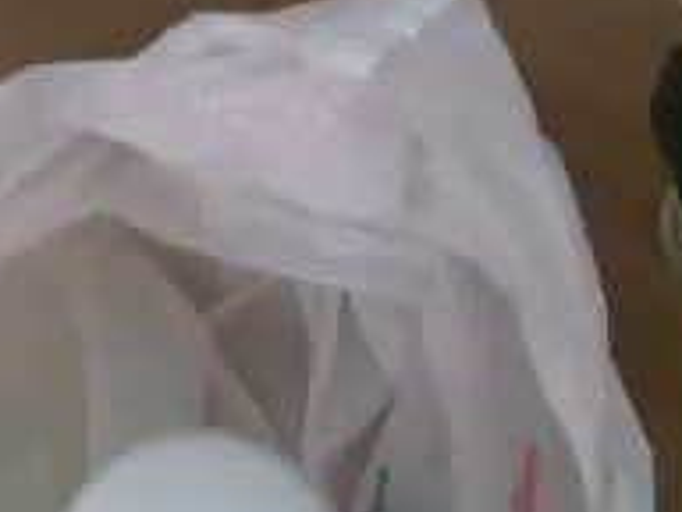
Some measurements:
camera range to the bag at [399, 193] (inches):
11.9
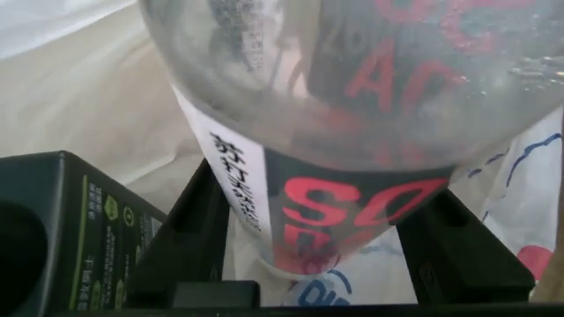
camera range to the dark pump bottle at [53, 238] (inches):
2.6
